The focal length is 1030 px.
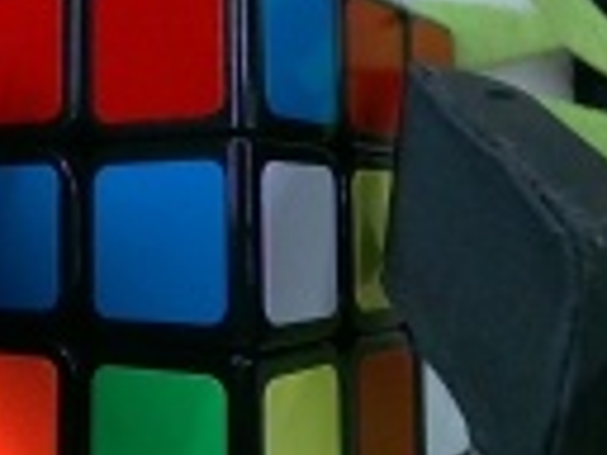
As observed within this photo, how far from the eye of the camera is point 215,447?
3.38 inches

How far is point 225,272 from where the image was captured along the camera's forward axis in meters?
0.09

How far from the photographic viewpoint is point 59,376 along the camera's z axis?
0.300ft

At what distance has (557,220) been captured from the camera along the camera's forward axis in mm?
78

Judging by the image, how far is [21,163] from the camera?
94 millimetres

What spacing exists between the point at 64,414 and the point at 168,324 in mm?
13

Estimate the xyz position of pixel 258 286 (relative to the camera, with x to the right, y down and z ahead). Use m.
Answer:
(-0.004, 0.005, 0.087)

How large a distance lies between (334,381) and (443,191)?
2.0 centimetres

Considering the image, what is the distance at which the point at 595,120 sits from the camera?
10.9 cm

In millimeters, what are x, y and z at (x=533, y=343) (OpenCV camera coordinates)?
(16, 8, 81)

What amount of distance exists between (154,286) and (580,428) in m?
0.03

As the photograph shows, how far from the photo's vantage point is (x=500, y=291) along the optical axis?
85mm

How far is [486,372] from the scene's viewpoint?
8.8 cm

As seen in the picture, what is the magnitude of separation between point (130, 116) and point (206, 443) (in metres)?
0.03

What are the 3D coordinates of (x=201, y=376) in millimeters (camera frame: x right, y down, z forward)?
(-9, 12, 87)

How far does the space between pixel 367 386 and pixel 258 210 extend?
24 mm

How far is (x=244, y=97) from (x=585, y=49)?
54 mm

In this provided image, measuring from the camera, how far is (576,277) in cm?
7.5
